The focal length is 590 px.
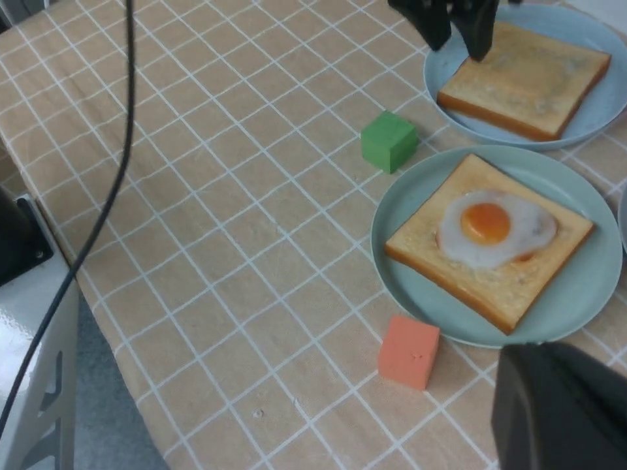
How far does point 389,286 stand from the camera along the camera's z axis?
46.2 centimetres

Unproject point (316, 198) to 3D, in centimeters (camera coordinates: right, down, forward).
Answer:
(0.3, -3.3, 54.0)

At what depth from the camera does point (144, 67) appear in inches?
26.56

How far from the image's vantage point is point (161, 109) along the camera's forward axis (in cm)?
63.2

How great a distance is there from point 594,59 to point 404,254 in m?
0.273

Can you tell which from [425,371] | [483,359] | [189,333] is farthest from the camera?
[189,333]

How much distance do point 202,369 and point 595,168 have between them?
373 mm

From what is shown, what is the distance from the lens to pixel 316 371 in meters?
0.447

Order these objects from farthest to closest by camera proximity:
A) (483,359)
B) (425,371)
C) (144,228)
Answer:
(144,228), (483,359), (425,371)

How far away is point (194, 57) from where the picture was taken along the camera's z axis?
67.4 cm

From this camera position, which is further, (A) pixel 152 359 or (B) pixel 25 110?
(B) pixel 25 110

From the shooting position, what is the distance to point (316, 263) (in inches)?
19.73

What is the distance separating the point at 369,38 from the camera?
0.655 metres

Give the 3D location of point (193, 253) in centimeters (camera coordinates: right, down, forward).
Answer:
(-10.6, 1.6, 52.1)

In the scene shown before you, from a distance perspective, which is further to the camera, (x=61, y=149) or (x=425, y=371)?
(x=61, y=149)

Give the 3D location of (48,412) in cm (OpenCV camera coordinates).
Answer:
(-23.2, 15.5, 51.3)

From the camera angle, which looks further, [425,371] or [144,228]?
[144,228]

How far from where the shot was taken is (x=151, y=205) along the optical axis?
22.00 inches

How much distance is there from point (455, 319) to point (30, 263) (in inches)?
14.51

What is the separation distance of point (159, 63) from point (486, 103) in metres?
0.364

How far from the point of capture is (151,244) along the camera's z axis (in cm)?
53.2

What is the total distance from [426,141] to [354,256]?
14.3 cm

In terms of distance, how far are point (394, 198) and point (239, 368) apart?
0.639ft
